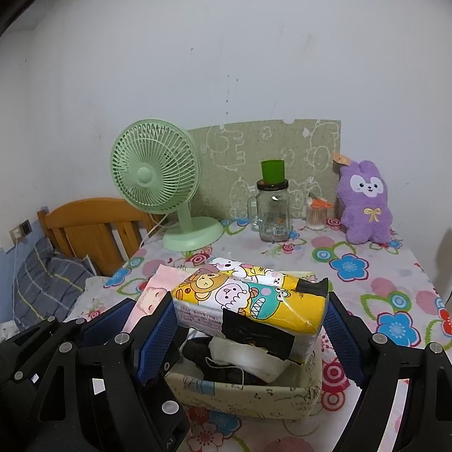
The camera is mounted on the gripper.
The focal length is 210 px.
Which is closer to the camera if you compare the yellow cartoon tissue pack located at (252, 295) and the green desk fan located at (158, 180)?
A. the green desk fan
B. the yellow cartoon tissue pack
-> B
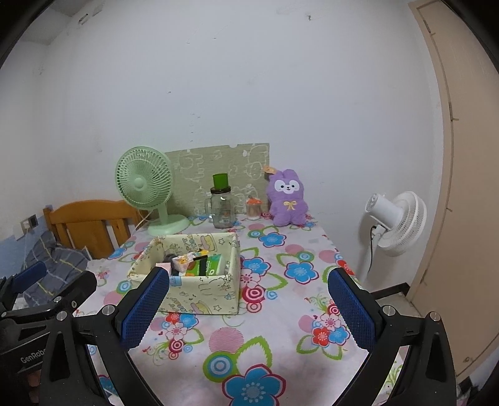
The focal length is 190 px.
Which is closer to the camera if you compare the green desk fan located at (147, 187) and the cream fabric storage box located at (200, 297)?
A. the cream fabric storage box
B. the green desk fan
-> A
